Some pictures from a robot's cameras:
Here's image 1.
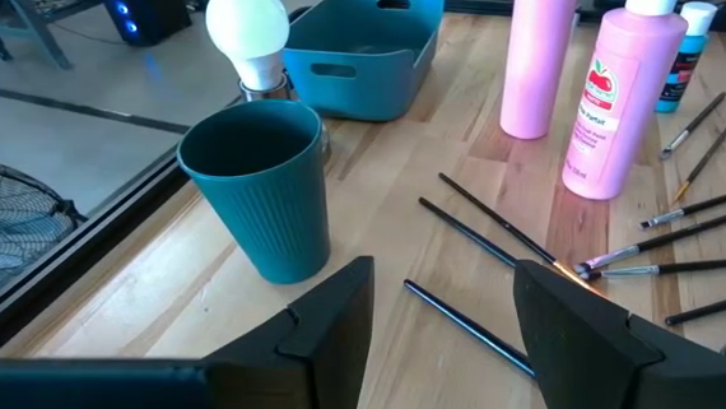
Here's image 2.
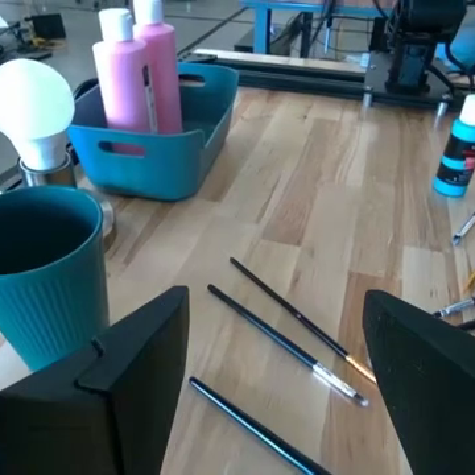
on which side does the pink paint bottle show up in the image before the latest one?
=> right
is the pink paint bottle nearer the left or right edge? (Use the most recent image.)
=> left
